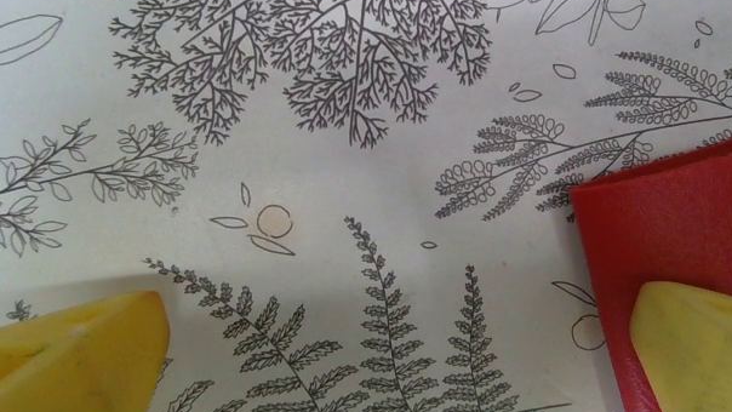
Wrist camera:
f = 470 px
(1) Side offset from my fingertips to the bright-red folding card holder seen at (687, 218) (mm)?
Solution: 59 to the right
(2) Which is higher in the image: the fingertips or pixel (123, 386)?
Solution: the fingertips
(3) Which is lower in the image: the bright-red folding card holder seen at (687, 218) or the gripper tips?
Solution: the gripper tips
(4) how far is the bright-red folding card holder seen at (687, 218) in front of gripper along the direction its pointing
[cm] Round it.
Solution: 1
